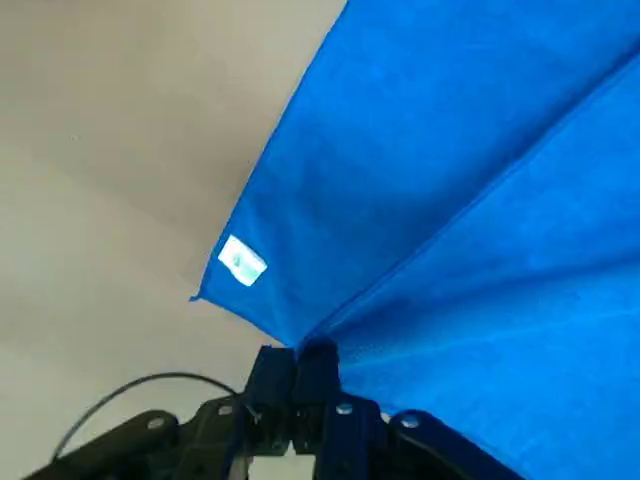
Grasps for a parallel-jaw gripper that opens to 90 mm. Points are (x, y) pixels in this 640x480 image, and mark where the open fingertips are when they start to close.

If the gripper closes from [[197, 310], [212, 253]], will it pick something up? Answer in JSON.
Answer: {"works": true}

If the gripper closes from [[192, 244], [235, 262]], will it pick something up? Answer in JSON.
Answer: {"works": false, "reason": "misses"}

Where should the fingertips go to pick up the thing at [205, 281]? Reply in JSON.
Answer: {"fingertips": [[183, 279], [224, 297]]}

